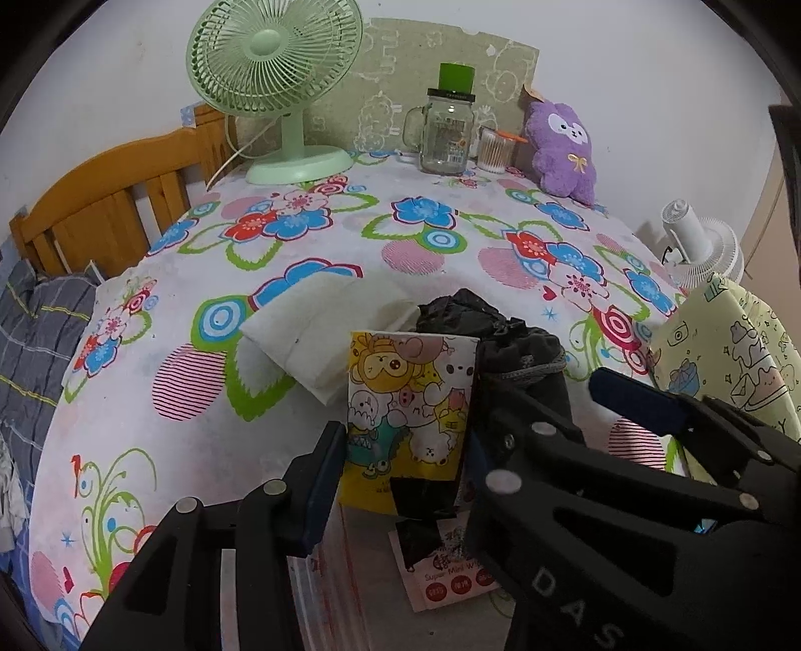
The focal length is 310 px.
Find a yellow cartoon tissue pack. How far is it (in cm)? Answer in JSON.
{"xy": [410, 383], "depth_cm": 11.1}
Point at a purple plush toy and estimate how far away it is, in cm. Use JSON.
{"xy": [563, 159], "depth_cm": 40.2}
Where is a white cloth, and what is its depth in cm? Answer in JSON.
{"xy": [304, 328], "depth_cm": 16.3}
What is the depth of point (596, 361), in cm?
19.8
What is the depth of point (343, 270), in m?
0.24
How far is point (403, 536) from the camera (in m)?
0.12
